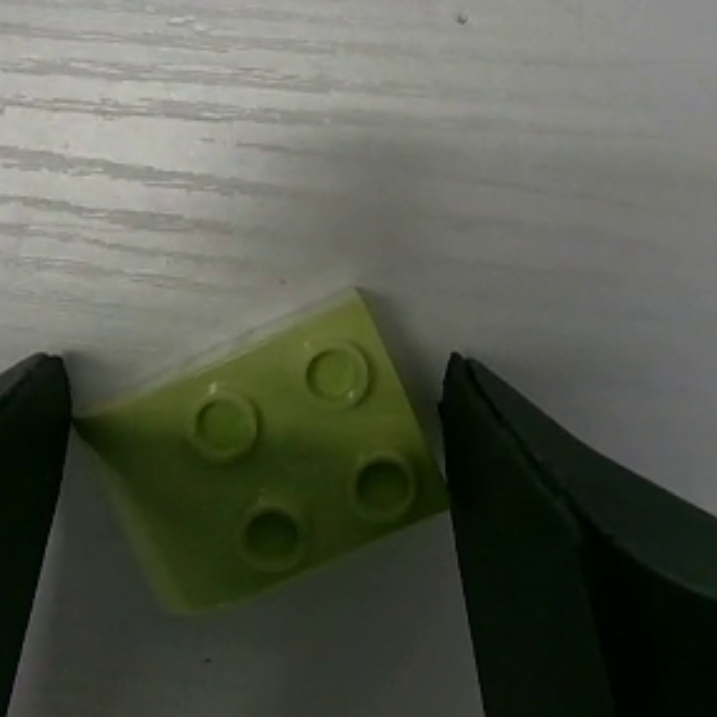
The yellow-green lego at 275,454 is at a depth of 13.3 cm.
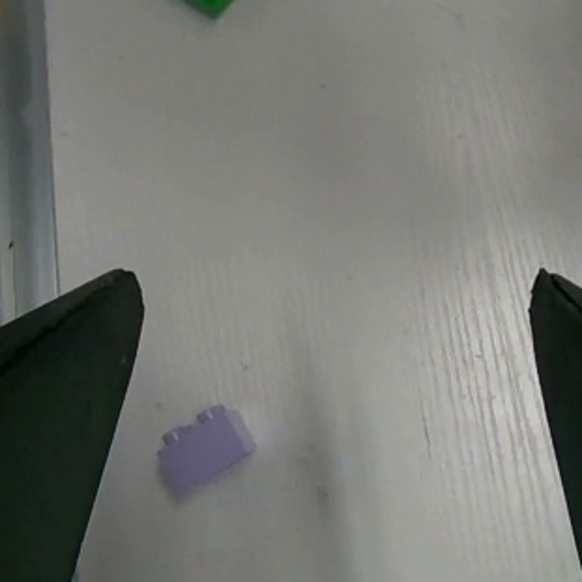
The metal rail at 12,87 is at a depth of 36.9 cm.
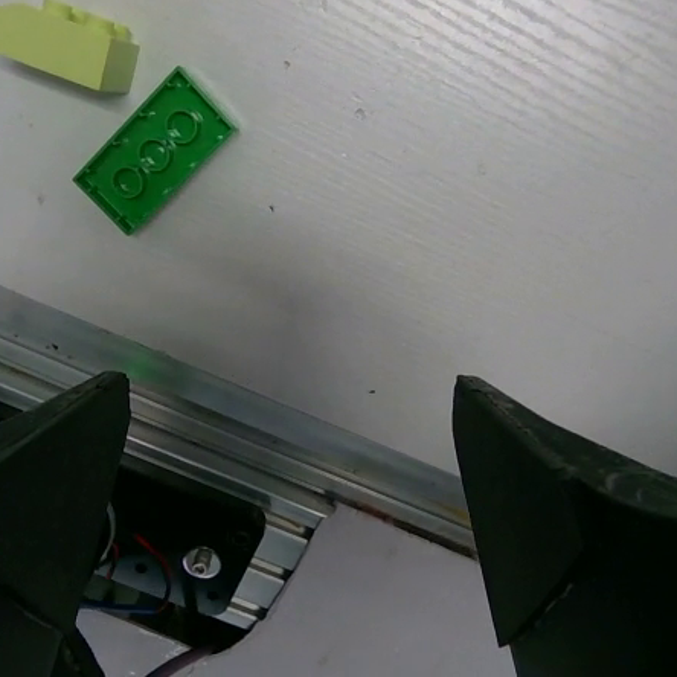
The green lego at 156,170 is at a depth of 23.9 cm.
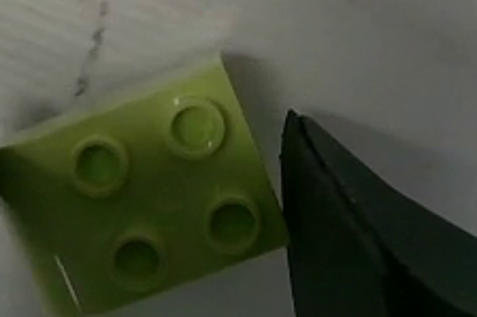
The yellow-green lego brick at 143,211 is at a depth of 13.2 cm.
